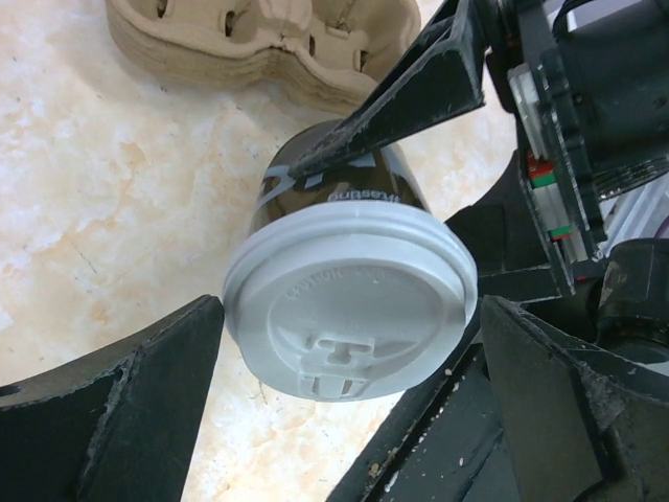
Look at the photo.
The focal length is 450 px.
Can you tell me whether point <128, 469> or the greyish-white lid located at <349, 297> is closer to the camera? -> point <128, 469>
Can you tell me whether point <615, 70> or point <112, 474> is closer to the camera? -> point <112, 474>
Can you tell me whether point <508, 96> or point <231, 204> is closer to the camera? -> point <508, 96>
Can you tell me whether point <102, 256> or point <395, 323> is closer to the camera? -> point <395, 323>
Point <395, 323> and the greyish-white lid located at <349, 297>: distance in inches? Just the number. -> 0.8
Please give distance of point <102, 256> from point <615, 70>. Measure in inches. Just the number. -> 12.0
